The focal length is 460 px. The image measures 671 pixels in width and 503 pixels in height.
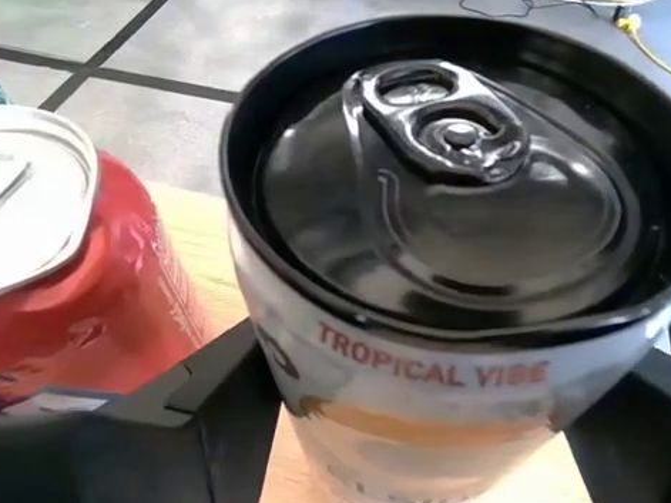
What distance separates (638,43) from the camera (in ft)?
7.028

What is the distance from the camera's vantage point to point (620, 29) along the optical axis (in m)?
2.204

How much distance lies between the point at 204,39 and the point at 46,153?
7.214 ft

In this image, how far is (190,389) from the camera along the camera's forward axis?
6.9 cm

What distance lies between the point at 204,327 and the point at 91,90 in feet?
6.567

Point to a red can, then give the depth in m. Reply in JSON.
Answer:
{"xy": [40, 282], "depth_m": 0.090}

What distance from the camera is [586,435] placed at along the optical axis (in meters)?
0.081

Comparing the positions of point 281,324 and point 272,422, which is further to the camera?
point 272,422

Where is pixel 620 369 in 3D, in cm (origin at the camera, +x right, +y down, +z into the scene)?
(3.9, 1.6, 6.0)

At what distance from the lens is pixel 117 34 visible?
2.041m

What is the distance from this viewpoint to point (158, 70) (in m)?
1.905

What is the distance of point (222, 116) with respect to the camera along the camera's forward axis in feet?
5.729

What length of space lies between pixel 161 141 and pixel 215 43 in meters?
0.634

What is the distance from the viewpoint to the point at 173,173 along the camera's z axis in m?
1.569

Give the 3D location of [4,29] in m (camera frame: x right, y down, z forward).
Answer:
(-1.392, -0.940, 2.048)

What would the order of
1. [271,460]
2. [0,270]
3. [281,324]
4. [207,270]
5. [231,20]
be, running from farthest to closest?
[231,20] → [207,270] → [271,460] → [0,270] → [281,324]

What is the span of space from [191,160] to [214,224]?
146.1cm

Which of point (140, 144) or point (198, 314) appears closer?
point (198, 314)
